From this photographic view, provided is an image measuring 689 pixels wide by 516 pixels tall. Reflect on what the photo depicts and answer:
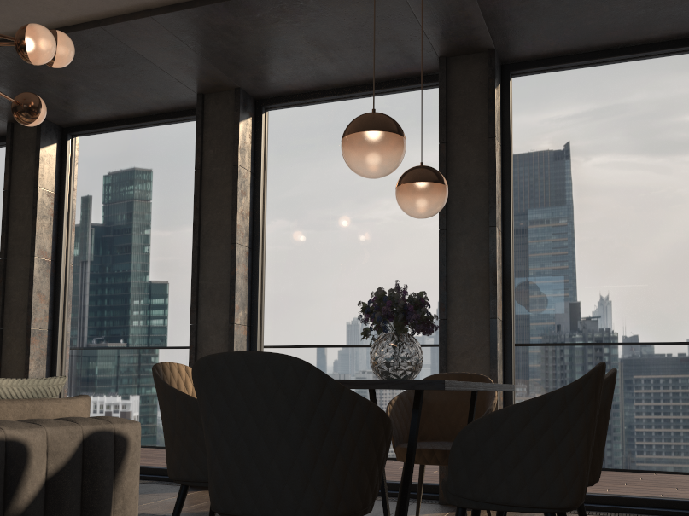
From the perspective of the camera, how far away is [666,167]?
16.2ft

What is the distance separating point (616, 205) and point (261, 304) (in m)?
2.63

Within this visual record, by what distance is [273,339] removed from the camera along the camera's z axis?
18.7 feet

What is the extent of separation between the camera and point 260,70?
5.52m

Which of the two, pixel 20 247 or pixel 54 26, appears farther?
pixel 20 247

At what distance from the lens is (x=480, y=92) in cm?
518

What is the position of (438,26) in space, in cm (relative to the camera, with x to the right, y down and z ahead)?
(59, -144, 487)

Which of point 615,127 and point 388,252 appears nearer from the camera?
point 615,127

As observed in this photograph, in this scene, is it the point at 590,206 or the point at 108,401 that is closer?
the point at 590,206

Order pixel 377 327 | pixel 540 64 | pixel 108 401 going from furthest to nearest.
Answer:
pixel 108 401 → pixel 540 64 → pixel 377 327

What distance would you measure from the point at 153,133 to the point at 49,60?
2689mm

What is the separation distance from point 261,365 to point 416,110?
399 centimetres

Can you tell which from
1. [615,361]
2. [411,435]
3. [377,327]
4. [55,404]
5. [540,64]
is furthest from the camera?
[540,64]

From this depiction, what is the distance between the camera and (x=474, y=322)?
4.93 meters

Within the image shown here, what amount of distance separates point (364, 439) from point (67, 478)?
1538mm

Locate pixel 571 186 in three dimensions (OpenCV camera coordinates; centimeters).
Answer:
(152, -47, 513)

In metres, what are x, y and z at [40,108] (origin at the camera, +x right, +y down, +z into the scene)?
(-1.73, -0.85, 4.33)

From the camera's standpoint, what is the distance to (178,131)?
6.33 meters

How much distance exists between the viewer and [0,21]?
4924 mm

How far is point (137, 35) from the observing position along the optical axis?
5.00 m

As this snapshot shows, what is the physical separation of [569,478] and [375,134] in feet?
4.33

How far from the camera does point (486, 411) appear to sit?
360 cm

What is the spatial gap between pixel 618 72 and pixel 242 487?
167 inches
